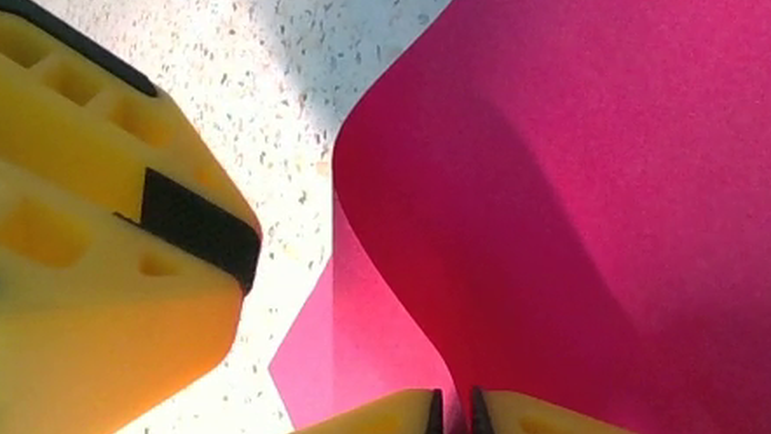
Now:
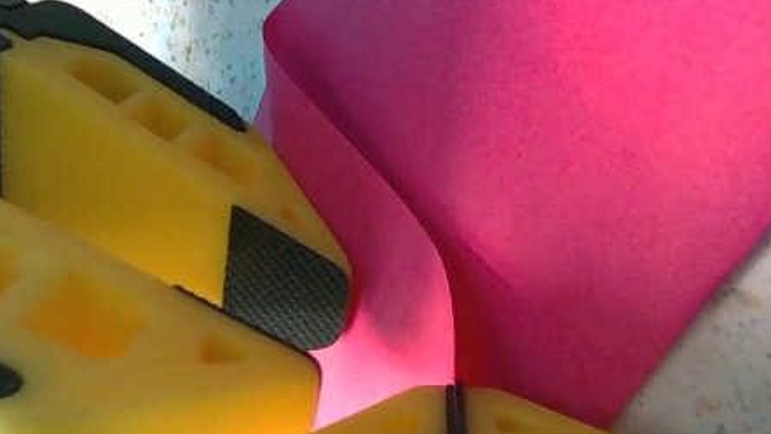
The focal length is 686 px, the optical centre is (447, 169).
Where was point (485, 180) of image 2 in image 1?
[648, 271]
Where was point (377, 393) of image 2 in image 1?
out of view
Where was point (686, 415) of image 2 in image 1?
out of view
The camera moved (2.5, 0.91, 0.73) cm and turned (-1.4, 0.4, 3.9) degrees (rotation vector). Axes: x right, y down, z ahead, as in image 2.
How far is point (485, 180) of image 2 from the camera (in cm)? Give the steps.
In image 1: (648, 271)
Lens distortion: small
With the camera's turn undone = (648, 271) rotated by (1.4, -0.4, -3.9) degrees = (648, 240)
Disparity in x = 648 − 485 = 163 px
Pixels from centre = 648 − 447 = 201 px
Depth = (focal length × move right − pixels from centre × move ahead) / disparity = (686 × 2.5 − 201 × 0.73) / 163 = (1715 − 146.73) / 163 = 1568.27 / 163 = 9.6 cm
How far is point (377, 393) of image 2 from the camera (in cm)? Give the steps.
In image 1: out of view, so can't triangulate
Estimated depth ≈ 11.0 cm
